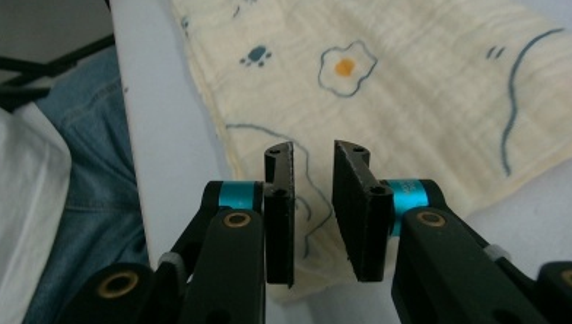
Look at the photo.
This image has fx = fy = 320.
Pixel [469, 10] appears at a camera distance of fifteen centimetres.
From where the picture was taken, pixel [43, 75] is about one hundred twenty-eight centimetres away.
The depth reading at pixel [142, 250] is twenty-five centimetres.
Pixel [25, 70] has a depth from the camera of one hundred twenty-four centimetres.
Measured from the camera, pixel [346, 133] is fourteen centimetres away.
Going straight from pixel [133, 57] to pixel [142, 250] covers fifteen centimetres.
